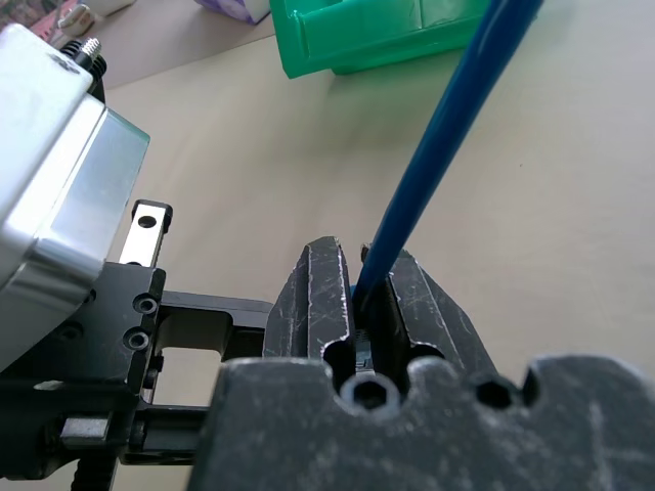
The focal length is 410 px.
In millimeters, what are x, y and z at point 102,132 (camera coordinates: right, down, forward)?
(-42, -22, 77)

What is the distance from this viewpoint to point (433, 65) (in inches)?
8.11

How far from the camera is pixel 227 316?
5.02 inches

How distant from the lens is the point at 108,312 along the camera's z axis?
0.316 feet

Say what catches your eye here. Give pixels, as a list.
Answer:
- blue cable (441,133)

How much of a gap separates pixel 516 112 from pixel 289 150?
0.116 metres

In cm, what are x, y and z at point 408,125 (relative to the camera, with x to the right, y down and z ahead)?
(4.3, -5.8, 19.4)

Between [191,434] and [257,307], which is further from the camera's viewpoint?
[257,307]

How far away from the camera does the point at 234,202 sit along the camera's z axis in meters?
0.226

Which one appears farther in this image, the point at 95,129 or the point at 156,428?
the point at 156,428

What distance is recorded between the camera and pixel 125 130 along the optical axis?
83 mm

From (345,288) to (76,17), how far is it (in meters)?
0.567

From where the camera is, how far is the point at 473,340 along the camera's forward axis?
6.8 cm

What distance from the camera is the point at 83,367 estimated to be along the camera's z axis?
0.288ft

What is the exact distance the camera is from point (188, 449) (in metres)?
0.109

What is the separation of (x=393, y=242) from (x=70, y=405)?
3.13 inches

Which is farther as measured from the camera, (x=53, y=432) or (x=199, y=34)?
(x=199, y=34)

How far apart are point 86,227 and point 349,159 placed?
0.150m
